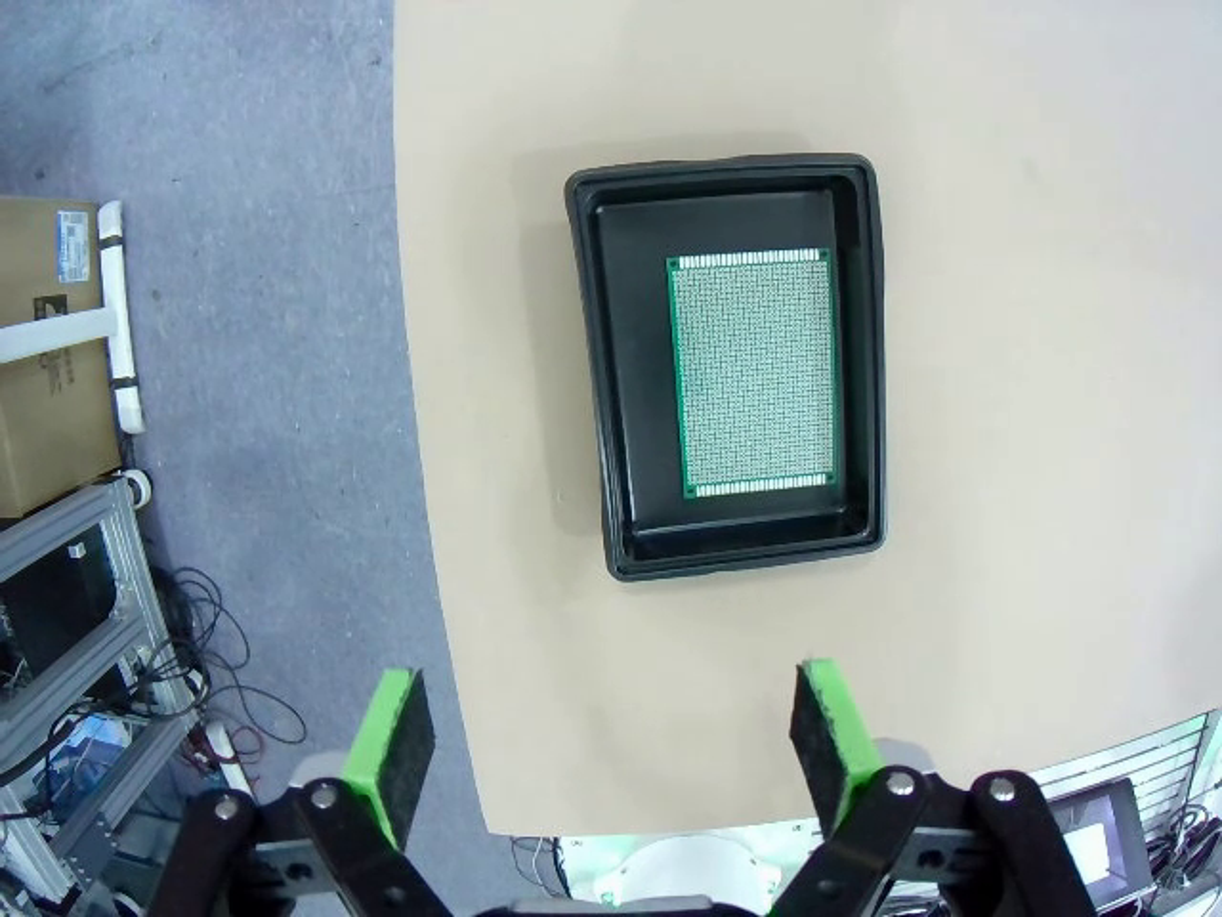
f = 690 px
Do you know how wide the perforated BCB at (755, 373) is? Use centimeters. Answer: 8.0 centimetres.
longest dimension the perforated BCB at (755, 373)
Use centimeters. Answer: 11.8 centimetres.
